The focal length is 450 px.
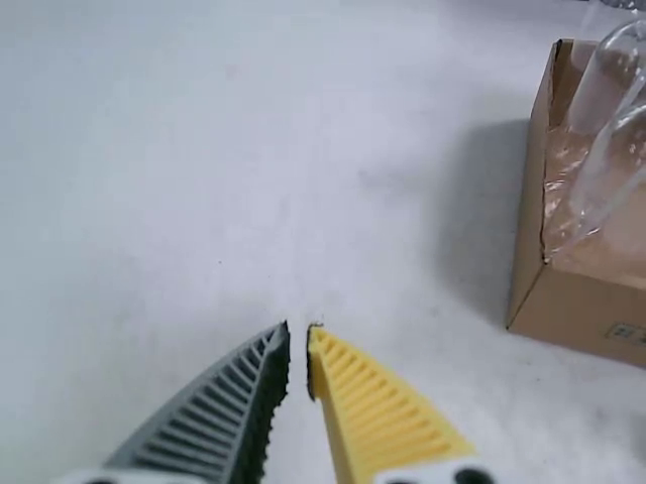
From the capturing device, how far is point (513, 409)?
0.172m

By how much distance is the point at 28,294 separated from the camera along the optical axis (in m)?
0.208

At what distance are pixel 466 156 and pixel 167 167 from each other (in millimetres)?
165

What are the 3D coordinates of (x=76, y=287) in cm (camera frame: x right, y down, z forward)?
(-11.4, 2.1, 20.9)

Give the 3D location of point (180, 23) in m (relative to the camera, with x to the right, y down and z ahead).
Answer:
(-0.106, -0.161, 0.336)

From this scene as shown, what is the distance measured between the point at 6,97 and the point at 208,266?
0.199 meters

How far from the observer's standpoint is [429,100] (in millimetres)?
277

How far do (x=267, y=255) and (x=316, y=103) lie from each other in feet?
0.373

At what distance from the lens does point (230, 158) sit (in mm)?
254

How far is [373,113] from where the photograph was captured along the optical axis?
27.2 centimetres

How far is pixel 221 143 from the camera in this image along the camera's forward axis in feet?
0.858

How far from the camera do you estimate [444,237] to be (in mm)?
219

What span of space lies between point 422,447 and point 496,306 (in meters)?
0.126

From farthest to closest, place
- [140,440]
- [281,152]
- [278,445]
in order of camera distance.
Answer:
[281,152]
[278,445]
[140,440]

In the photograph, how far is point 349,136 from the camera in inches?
10.29

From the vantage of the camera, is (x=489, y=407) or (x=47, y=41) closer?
(x=489, y=407)

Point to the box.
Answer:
(581, 252)

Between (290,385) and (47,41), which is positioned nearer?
(290,385)
